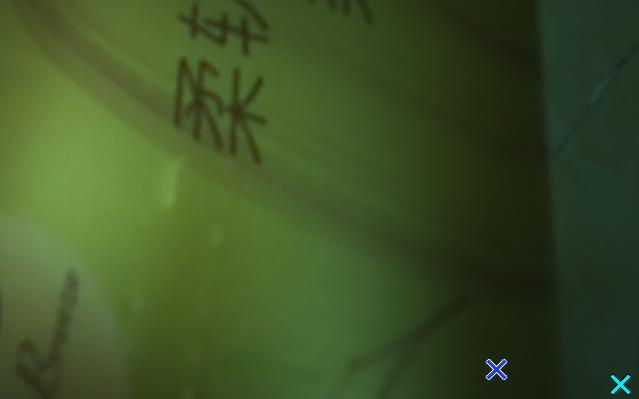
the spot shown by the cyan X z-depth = 15cm
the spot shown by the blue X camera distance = 6cm
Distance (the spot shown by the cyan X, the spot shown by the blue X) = 10cm
